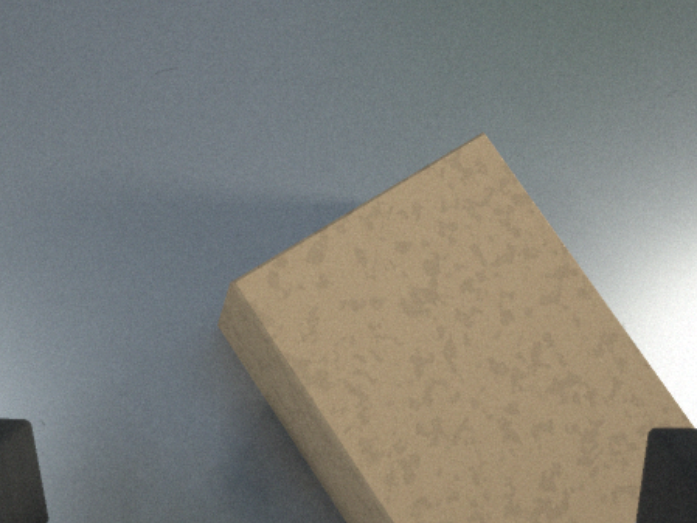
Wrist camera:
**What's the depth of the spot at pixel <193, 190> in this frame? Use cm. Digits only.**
20.1

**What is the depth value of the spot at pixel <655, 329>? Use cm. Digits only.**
23.1

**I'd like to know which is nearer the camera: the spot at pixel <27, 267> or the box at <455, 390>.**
box at <455, 390>

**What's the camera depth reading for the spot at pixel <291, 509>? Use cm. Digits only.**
18.3

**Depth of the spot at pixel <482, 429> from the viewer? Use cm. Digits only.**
14.2

